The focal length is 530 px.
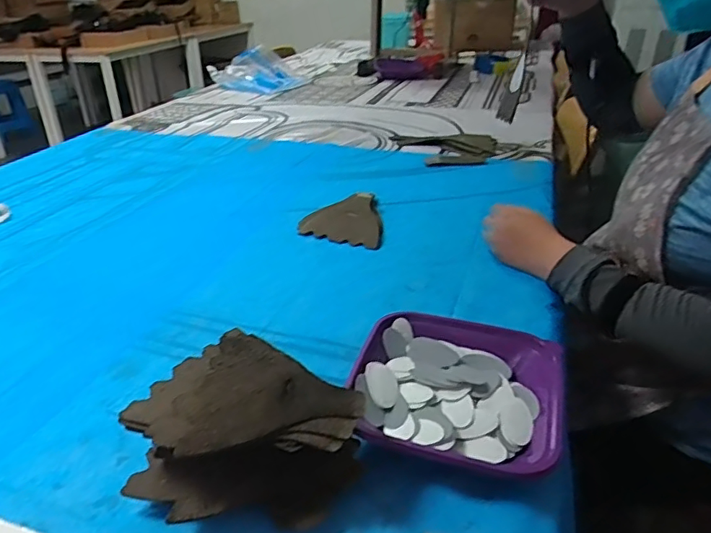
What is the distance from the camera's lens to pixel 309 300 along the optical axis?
680mm

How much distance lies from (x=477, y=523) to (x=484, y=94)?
4.666 ft

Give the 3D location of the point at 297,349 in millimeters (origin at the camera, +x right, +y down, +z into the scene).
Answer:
(-66, 92, 589)

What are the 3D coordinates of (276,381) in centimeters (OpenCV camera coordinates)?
(-6.4, 9.3, 42.7)

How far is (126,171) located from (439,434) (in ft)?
3.00

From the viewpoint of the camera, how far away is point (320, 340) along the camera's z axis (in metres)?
0.61

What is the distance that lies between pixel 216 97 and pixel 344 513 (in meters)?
1.60

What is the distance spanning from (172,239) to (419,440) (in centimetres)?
52.7

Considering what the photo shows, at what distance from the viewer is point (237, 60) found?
1.86 metres

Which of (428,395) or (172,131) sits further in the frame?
(172,131)

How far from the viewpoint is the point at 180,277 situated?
710 millimetres

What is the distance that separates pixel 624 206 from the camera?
0.75m

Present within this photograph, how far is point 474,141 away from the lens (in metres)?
1.23

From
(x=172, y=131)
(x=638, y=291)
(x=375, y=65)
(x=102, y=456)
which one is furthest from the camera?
(x=375, y=65)

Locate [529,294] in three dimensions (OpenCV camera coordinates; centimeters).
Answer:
(21.7, 3.5, 69.1)

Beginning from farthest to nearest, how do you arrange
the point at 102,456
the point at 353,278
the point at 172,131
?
the point at 172,131, the point at 353,278, the point at 102,456

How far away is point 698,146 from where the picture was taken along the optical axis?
65.9 centimetres

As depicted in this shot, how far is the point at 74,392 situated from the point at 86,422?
0.169ft

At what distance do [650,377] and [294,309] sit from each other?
1.574 feet

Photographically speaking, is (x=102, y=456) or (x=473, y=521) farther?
(x=102, y=456)

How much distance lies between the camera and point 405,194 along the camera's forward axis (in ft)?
3.17

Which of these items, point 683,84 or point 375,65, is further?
point 375,65

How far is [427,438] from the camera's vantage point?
0.45 meters
